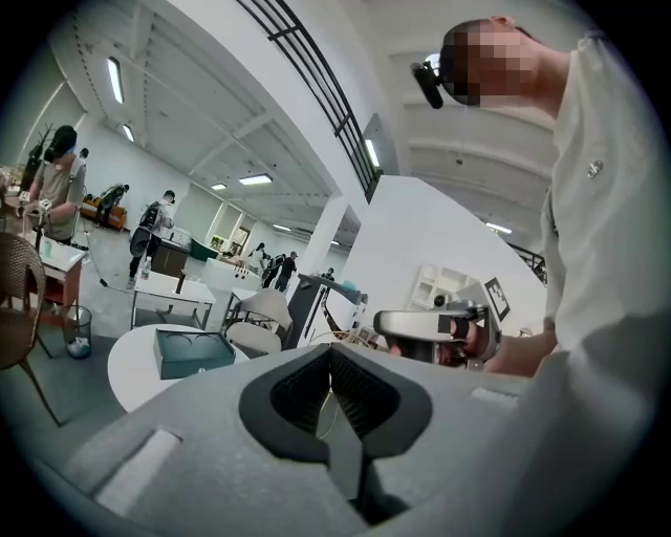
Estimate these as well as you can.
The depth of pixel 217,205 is 17 ft.
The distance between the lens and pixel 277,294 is 5 ft.
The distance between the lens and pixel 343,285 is 5 ft.
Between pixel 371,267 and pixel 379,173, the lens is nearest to pixel 371,267.
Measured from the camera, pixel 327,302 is 5 ft away.
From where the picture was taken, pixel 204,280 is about 11 ft away.
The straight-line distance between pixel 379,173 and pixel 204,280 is 17 ft.
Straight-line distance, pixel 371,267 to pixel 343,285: 4 ft.
